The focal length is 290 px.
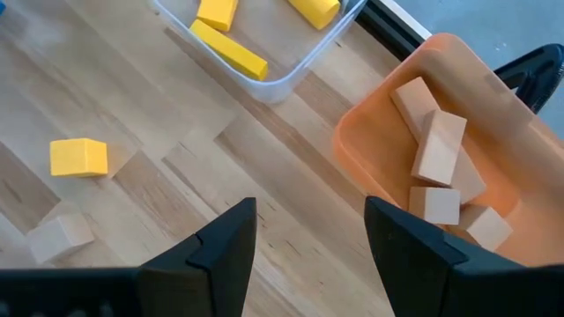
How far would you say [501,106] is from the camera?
0.233m

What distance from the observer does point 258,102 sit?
0.278m

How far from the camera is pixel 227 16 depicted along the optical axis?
26.5 centimetres

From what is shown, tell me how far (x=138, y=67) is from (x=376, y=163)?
9.86 inches

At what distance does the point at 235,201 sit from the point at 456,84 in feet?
0.739

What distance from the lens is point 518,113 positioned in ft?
0.741

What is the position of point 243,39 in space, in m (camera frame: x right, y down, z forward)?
(-0.044, -0.120, 0.284)

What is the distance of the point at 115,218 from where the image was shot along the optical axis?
262 millimetres

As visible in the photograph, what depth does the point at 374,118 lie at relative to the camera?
28.0 centimetres

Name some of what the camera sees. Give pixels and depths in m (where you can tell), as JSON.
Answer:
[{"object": "orange bin", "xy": [374, 139], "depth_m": 0.278}, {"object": "clear bin", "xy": [263, 84]}]

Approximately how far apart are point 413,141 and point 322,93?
101 millimetres

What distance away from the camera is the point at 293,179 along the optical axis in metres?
0.272

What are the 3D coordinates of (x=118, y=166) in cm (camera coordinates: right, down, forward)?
(-15.9, 0.7, 26.7)

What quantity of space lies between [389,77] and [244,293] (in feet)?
0.615

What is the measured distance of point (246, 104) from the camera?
0.911 feet
